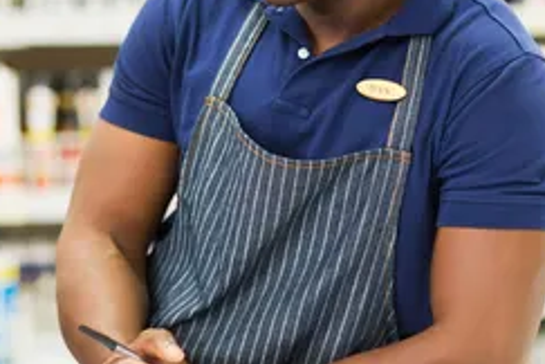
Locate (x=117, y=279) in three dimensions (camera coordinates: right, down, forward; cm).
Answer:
(-23, 14, 291)

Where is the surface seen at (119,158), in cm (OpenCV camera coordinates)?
(-23, -4, 298)

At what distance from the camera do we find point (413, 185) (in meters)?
2.74

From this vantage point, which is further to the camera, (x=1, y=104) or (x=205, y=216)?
(x=1, y=104)

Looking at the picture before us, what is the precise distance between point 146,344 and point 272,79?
553 millimetres

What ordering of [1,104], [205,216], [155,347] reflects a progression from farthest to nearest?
[1,104] → [205,216] → [155,347]

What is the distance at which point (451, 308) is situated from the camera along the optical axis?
8.77 ft

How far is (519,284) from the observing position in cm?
268

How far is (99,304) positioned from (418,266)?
1.54 feet

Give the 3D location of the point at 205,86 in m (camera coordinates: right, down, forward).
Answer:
(-0.10, -0.14, 2.90)

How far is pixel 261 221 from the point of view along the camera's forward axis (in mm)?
2802

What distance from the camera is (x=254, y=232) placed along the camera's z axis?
9.21 ft

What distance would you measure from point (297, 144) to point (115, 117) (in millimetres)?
322

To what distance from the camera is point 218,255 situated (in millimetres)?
2840

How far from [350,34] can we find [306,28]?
7 cm

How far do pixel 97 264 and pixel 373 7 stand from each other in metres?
0.55

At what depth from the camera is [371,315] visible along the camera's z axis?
276 cm

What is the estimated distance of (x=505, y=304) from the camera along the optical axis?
2.67 m

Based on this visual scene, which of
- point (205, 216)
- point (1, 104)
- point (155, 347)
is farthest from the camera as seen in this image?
point (1, 104)

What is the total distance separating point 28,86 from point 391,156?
3126 millimetres

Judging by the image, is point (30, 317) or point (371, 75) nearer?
point (371, 75)

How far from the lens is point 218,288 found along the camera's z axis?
111 inches

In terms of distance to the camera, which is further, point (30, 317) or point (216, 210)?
point (30, 317)
